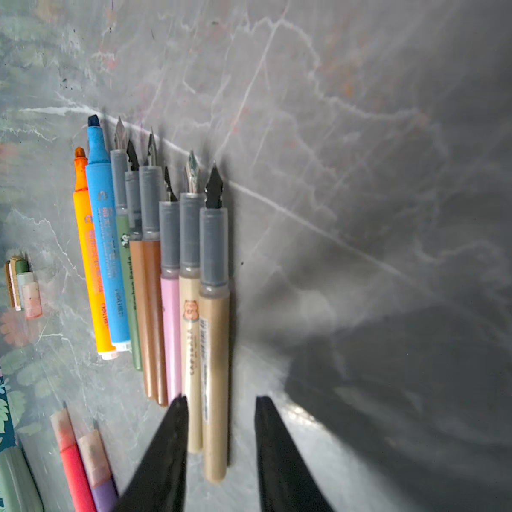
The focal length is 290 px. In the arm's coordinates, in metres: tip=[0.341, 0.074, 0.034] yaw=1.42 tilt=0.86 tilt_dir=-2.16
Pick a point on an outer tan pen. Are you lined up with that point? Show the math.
Outer tan pen: at (214, 332)
Spot straight below the gripper: (257, 382)
Offset right in the image ≈ -0.013 m
Offset up in the image ≈ 0.017 m
Image right, in the arm's axes = (cos(yaw), sin(yaw)) = (cos(1.42), sin(1.42)) = (0.150, 0.989)
Image up, in the arm's axes = (-sin(yaw), cos(yaw)) = (-0.989, 0.150)
Move = offset right * image right + offset up * image up = -0.013 * (0.150, 0.989) + 0.017 * (-0.989, 0.150) = (-0.019, -0.010) m
New position = tip + move = (0.341, 0.074) + (-0.019, -0.010) = (0.322, 0.064) m
Length of the move = sqrt((-0.019)^2 + (-0.010)^2) = 0.021 m
Lined up (within 0.02 m)? 0.021 >= 0.02, so no
